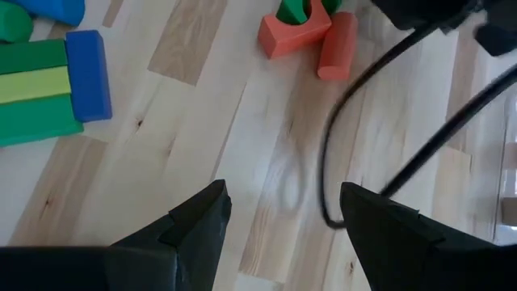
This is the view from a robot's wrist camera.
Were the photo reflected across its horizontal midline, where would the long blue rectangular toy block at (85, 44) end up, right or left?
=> left
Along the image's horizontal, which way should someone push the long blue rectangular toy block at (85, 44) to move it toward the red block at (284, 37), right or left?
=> right
